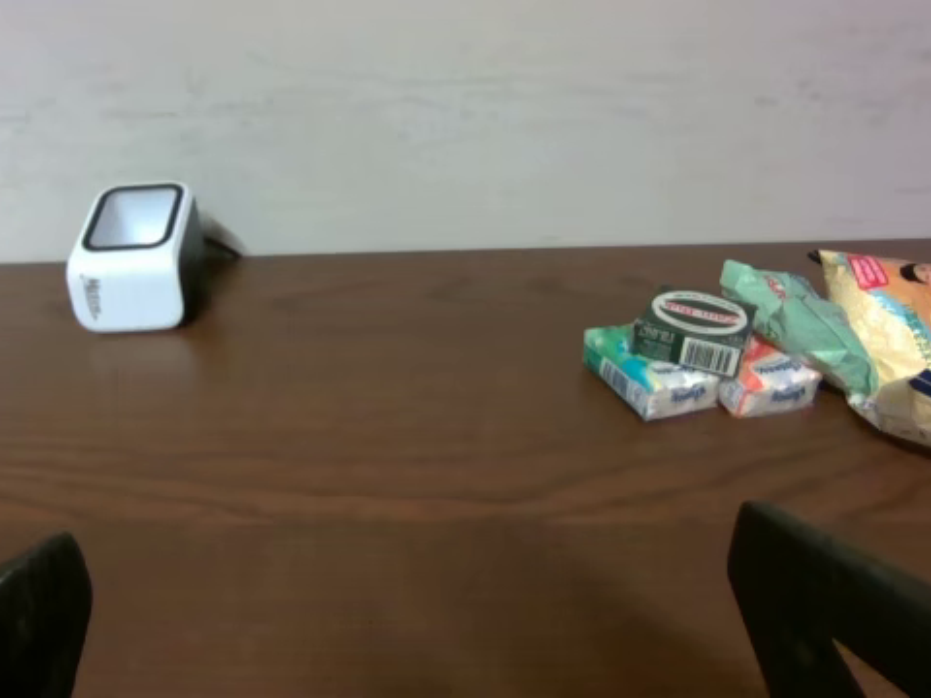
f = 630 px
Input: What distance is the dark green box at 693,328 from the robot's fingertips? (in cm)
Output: 33.4cm
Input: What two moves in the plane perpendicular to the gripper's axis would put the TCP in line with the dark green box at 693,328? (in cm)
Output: 17.7cm right; 7.4cm down
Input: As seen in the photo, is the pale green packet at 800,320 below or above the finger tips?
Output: above
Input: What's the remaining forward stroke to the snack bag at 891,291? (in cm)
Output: 30.8cm
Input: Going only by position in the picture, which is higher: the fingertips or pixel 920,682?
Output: the fingertips
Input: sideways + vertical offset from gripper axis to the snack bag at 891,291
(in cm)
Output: 31.8cm right; 6.3cm down
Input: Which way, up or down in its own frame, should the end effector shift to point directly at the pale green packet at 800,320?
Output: down
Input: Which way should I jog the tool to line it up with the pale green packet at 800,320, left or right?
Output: right
